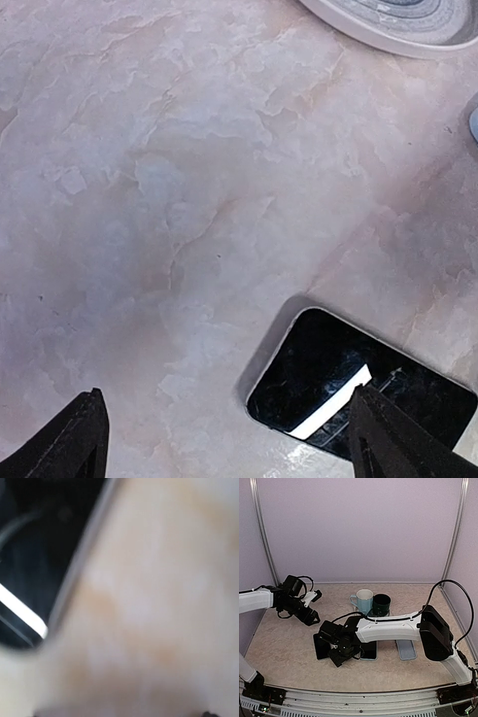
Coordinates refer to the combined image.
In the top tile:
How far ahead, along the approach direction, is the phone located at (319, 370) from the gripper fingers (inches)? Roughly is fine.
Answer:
About 3 in
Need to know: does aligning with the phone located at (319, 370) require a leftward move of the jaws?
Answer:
No
